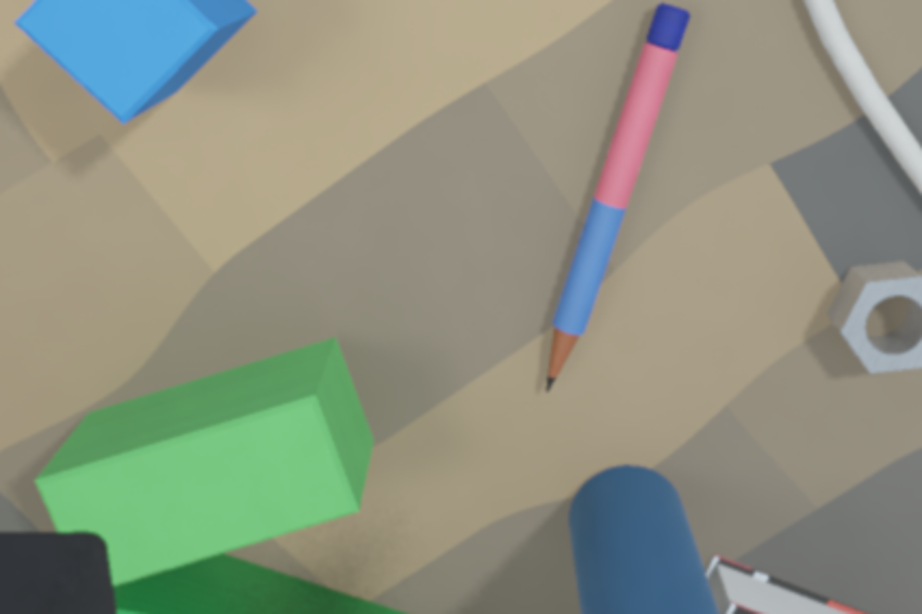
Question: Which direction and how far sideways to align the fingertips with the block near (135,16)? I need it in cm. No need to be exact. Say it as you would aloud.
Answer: Left ten centimetres.

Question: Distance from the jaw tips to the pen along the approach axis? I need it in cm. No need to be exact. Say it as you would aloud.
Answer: Nineteen centimetres.

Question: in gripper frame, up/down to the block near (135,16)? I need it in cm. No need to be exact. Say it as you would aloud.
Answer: Up three centimetres.

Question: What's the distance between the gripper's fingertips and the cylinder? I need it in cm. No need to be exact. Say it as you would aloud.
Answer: Seventeen centimetres.

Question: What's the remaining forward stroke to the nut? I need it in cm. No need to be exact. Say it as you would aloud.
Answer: Nineteen centimetres.

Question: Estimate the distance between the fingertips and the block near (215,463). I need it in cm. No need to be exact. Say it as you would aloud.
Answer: Nineteen centimetres.

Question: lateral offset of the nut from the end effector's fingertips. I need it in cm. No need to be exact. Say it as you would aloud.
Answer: Right eight centimetres.

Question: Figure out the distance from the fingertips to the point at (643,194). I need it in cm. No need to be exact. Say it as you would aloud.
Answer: Twenty centimetres.

